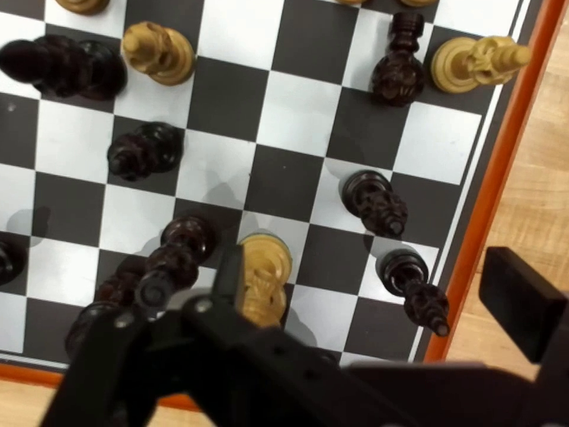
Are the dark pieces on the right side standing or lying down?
Standing upright
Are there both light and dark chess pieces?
Yes, there are both light and dark chess pieces.
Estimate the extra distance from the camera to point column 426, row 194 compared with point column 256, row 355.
roughly 16.2 centimeters
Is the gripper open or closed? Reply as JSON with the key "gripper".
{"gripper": "open"}
